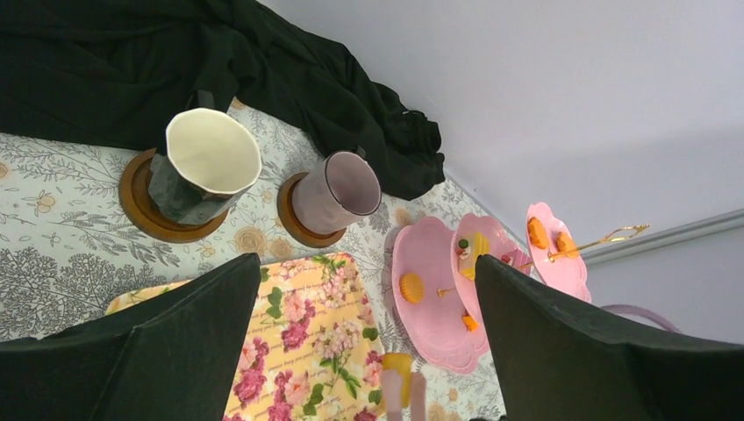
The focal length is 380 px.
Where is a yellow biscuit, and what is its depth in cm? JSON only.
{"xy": [411, 284], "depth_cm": 59.7}
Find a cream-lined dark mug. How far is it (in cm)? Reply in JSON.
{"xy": [205, 168], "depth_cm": 39.8}
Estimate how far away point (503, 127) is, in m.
0.723
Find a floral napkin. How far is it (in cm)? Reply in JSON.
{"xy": [311, 354], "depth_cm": 44.3}
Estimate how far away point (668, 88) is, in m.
0.595
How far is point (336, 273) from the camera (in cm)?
51.5
